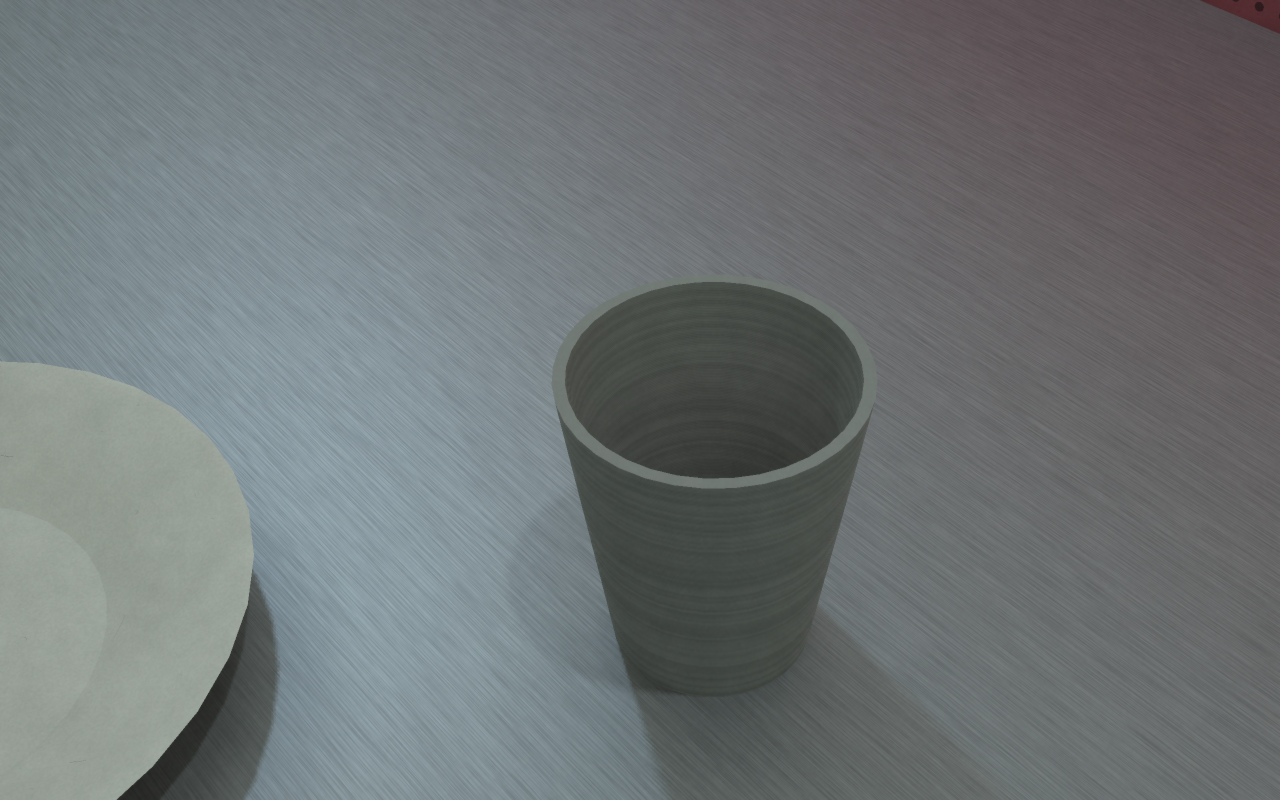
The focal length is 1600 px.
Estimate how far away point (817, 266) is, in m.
0.530
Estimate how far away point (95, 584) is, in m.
0.427
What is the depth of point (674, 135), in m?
0.591
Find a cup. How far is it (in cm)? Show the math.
Position in the image: (713, 411)
Endpoints: (634, 666), (744, 276)
Size in the image = √((744 − 634)² + (666 − 276)²) = 405 px
Physical size ≈ 10.1 cm
Distance = focal length × physical size / size in the image = 1600 × 10.1 / 405 = 39.9 cm
